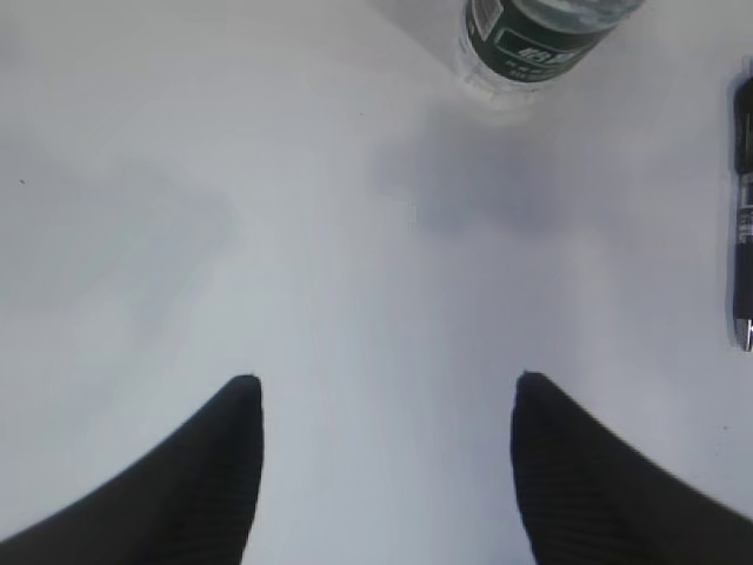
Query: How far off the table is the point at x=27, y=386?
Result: 0.0 cm
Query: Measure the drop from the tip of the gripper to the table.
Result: 15.3 cm
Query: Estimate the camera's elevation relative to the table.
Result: 27.3 cm
